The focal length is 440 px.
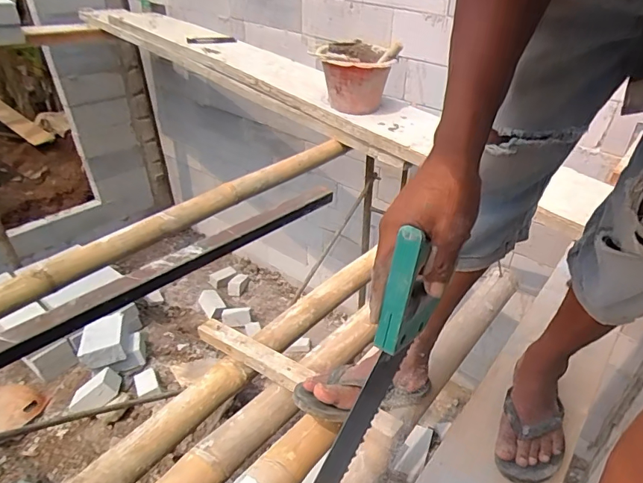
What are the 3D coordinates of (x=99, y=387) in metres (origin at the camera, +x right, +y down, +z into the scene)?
(-1.202, 0.807, 2.484)

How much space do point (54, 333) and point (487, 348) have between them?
43.17 inches

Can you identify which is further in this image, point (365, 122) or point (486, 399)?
point (365, 122)

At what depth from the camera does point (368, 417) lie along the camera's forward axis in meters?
0.433

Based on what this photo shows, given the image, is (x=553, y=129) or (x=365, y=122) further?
(x=365, y=122)

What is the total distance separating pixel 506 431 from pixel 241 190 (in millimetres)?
1108

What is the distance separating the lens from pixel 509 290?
994 millimetres

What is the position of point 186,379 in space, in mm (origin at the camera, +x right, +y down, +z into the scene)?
(-773, 808, 2596)

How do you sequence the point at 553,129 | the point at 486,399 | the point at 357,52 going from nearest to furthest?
the point at 553,129, the point at 486,399, the point at 357,52

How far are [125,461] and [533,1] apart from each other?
2.635 feet

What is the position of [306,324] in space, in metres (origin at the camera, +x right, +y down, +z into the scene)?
(-0.030, 0.187, 0.984)

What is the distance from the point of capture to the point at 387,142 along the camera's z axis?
1626mm

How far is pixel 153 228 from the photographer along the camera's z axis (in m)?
1.312

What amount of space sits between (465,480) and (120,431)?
7.701ft

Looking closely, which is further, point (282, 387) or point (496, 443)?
point (282, 387)

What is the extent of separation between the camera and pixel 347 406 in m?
0.647

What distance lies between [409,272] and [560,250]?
3.522ft

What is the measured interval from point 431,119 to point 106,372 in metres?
2.209

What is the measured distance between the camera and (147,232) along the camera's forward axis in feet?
4.238

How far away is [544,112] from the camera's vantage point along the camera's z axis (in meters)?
0.464

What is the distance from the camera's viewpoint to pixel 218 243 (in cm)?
129.4

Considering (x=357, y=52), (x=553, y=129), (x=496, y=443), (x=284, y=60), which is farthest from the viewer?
(x=284, y=60)

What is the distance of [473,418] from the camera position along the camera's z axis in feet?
2.431
